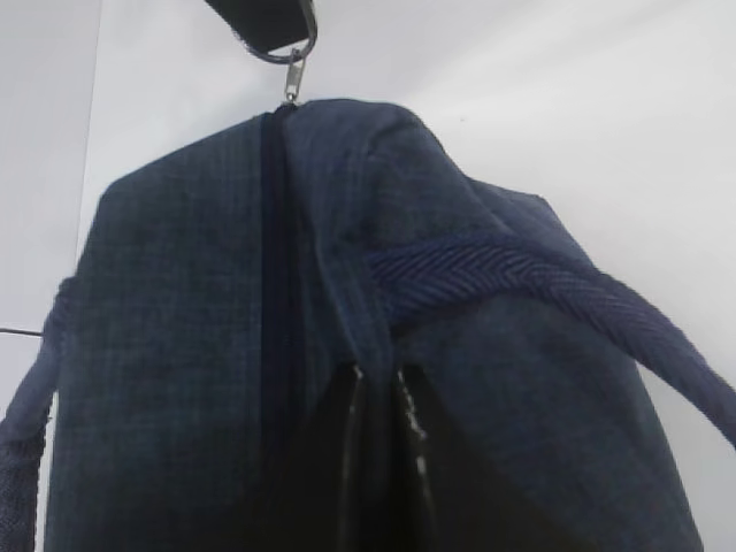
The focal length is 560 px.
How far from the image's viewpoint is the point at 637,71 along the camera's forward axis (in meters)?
0.257

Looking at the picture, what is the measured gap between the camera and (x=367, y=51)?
1.149 feet

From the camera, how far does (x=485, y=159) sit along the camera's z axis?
0.287 metres

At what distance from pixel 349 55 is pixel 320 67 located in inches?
0.87

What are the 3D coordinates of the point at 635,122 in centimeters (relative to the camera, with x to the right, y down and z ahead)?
(11.7, -6.1, 25.2)

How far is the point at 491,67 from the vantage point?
0.299 metres

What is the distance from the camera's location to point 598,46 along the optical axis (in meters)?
0.270

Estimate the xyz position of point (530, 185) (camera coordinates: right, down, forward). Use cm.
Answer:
(7.6, -3.6, 27.0)

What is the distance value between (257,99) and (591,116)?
22.5cm

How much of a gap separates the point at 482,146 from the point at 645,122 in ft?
0.246

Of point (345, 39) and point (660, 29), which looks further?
point (345, 39)

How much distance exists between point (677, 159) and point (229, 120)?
285mm

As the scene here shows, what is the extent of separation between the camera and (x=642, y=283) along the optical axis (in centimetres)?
23.4

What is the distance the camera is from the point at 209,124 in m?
0.409

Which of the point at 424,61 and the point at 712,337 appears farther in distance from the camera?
the point at 424,61

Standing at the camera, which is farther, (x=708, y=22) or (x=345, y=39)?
(x=345, y=39)

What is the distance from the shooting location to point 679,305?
0.225 metres

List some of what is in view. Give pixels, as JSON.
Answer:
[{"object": "loop handle", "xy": [518, 270]}]
